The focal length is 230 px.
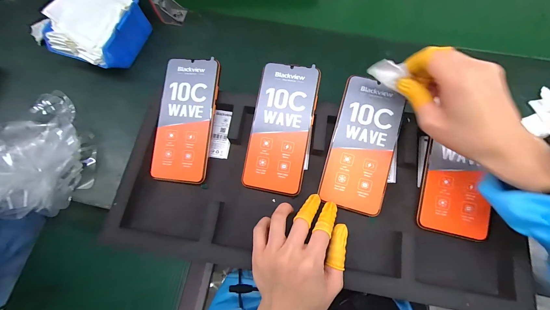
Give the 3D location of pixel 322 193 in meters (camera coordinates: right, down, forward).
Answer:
(0.060, 0.049, 0.298)

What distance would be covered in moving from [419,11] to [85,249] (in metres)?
1.102

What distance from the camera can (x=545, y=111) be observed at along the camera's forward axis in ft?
1.165

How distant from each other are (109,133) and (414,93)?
44.7 cm

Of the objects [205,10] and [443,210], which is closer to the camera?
[443,210]

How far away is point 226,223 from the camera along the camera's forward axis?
0.292 metres

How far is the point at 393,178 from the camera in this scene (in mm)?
310

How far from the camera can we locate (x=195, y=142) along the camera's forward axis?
12.31 inches

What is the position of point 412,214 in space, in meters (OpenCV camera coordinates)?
(0.174, 0.075, 0.298)

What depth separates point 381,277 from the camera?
271mm

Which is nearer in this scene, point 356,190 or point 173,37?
point 356,190

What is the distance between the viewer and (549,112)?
352 millimetres

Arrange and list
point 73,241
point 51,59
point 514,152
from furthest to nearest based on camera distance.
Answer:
1. point 73,241
2. point 51,59
3. point 514,152

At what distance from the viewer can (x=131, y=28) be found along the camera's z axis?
387mm

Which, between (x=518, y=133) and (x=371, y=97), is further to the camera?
(x=371, y=97)

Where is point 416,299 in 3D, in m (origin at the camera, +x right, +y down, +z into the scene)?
(0.154, 0.157, 0.257)

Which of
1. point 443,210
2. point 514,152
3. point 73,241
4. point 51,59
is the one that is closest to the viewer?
point 514,152

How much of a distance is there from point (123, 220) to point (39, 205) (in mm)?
154

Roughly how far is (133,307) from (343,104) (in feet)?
2.673

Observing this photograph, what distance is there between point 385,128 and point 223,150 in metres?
0.216

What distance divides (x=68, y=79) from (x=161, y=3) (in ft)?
0.681

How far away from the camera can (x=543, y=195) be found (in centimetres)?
19.3

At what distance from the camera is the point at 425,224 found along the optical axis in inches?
11.08
